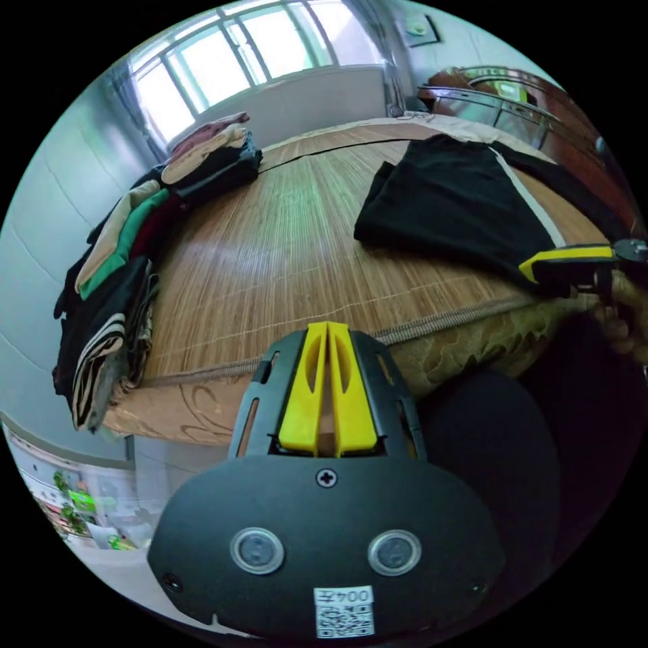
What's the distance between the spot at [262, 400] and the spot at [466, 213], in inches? 13.0 inches
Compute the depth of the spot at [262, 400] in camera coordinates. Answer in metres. 0.074 metres
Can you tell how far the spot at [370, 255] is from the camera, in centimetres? 22.7 centimetres
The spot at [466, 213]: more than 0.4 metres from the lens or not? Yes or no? no
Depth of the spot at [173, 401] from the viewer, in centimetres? 22.8 centimetres
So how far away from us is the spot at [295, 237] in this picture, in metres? 0.291 metres
